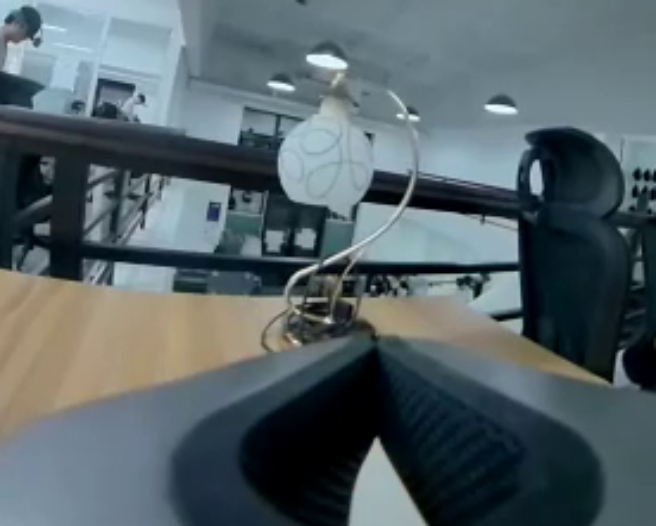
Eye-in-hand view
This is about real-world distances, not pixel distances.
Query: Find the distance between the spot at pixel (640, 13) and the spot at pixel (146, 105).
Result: 634.1 centimetres
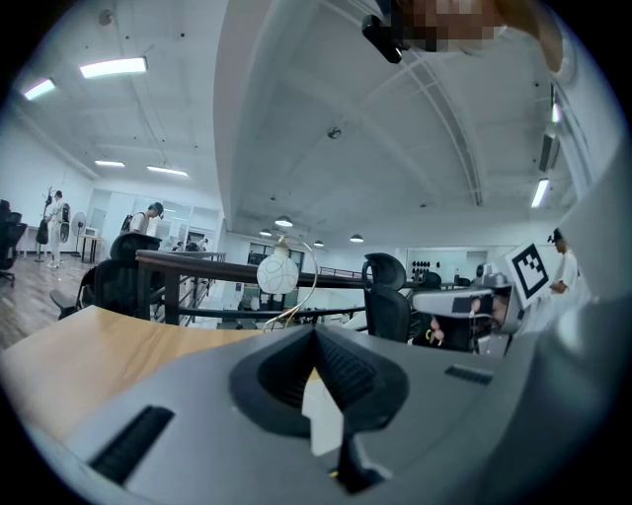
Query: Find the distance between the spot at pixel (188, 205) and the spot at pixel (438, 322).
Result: 546.0 centimetres
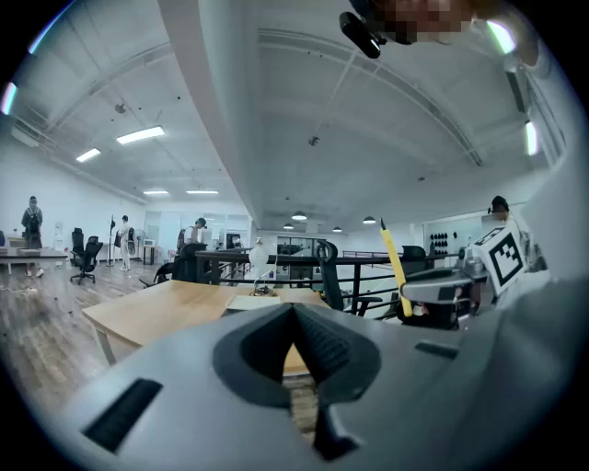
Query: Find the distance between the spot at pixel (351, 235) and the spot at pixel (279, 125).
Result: 621.3 centimetres
